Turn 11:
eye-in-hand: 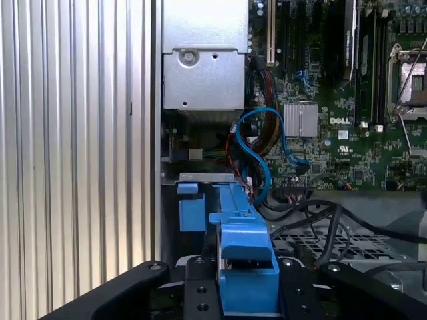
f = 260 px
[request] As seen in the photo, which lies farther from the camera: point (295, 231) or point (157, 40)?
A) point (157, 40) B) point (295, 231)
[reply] B) point (295, 231)
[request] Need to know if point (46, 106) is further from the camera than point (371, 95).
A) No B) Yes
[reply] B) Yes
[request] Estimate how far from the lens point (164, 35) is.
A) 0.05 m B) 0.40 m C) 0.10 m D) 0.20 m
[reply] D) 0.20 m
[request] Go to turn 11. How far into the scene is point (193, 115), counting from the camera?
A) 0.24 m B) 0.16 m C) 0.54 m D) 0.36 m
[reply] A) 0.24 m
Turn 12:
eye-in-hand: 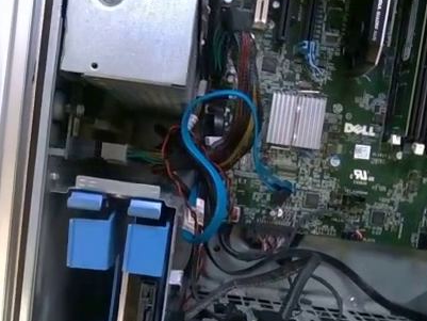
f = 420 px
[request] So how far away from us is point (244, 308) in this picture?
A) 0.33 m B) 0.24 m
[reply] A) 0.33 m
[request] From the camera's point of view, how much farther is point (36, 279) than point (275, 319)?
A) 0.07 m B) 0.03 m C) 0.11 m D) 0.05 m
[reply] A) 0.07 m
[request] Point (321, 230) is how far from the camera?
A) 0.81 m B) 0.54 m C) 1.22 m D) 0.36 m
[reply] D) 0.36 m
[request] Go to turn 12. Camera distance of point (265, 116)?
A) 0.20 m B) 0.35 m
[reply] B) 0.35 m
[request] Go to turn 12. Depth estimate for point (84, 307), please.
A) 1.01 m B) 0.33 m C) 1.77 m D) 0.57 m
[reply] B) 0.33 m
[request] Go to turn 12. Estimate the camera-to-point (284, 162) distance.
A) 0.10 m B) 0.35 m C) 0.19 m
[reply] B) 0.35 m
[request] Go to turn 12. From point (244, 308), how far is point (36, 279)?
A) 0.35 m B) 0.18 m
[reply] B) 0.18 m
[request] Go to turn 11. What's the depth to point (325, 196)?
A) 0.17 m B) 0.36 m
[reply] B) 0.36 m
